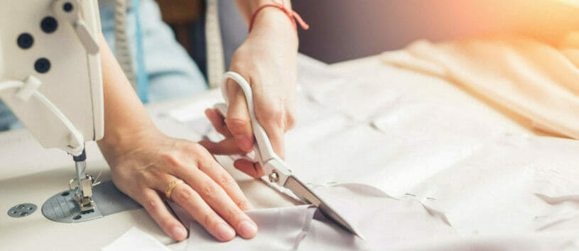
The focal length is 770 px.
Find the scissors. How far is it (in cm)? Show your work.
Location: (274, 161)
Opposite edges: (222, 83), (361, 237)
Size in the image = sqrt((361 - 222)^2 + (237 - 83)^2) = 207 px
Physical size ≈ 21.5 cm
Depth = focal length * physical size / size in the image = 770 * 21.5 / 207 = 80.0 cm
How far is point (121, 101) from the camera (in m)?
0.879
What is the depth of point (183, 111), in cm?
103.0
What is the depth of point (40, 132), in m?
0.724
